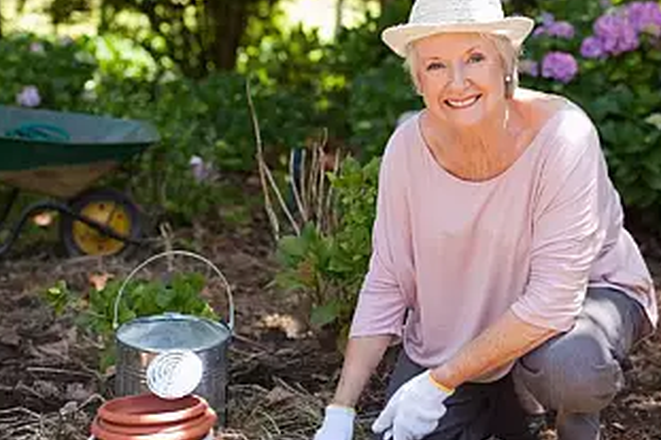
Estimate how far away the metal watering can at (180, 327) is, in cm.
311.7
